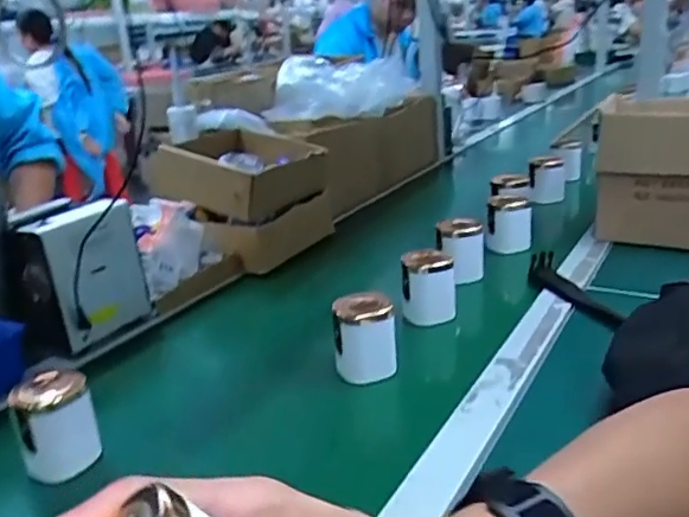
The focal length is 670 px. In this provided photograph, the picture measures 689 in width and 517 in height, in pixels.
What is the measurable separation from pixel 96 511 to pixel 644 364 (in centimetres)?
47.9

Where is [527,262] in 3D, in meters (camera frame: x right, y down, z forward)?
(0.262, 0.006, 0.975)

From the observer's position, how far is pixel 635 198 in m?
0.919

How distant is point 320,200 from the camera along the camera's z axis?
3.441ft

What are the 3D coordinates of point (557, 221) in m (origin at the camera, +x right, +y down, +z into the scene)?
(0.382, -0.067, 1.218)

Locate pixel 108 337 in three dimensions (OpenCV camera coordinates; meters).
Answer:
(-0.270, 0.090, 0.747)

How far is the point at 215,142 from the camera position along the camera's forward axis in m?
1.106

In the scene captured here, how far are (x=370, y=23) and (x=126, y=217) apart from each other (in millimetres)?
1571

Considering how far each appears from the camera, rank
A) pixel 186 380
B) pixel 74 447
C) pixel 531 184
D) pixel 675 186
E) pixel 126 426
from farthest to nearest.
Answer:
pixel 531 184 → pixel 675 186 → pixel 186 380 → pixel 126 426 → pixel 74 447

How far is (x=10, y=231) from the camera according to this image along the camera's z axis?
69.2 cm

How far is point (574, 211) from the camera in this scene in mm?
1358

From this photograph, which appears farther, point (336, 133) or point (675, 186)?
point (336, 133)

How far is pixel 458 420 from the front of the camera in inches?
22.37

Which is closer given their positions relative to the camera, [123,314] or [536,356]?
[536,356]

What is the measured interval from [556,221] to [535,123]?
1171mm

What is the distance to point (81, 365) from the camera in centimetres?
71.0

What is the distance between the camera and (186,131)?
110.8cm

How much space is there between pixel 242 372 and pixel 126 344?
0.156m

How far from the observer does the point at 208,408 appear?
2.629 ft

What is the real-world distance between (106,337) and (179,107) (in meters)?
0.516

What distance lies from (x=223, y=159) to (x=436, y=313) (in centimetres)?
38.1

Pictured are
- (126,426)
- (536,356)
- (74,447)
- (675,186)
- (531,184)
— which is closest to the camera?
(74,447)

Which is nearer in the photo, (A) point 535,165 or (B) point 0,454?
(B) point 0,454
